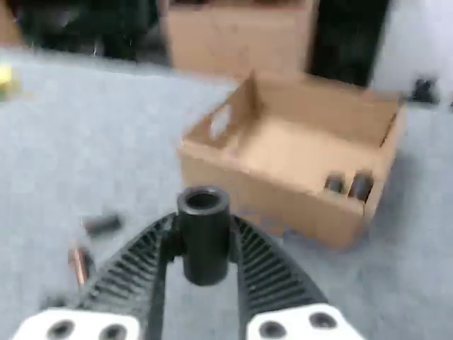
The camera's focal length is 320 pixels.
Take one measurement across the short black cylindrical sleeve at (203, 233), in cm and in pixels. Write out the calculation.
Physical size ≈ 4.1 cm
Endpoints: (203, 186), (203, 285)
Size in the image = 285 - 186 = 99 px
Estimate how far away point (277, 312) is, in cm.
7.8
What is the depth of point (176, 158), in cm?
38.4
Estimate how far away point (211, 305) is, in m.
0.27
